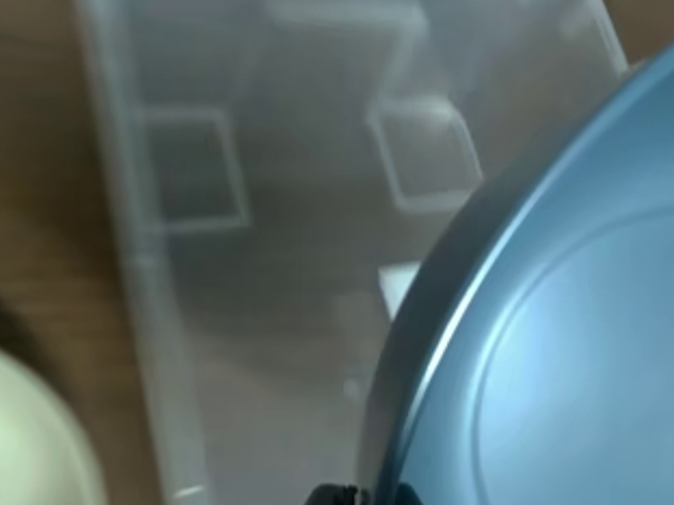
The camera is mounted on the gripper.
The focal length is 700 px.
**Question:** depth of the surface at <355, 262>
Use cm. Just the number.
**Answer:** 42.9

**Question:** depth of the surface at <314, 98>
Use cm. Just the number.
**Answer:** 43.5

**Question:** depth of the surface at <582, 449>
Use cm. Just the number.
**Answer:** 13.3

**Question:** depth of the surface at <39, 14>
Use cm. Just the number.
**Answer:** 41.6

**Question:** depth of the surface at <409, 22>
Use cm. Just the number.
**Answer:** 39.4

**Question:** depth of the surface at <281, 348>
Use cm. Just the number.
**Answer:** 39.2

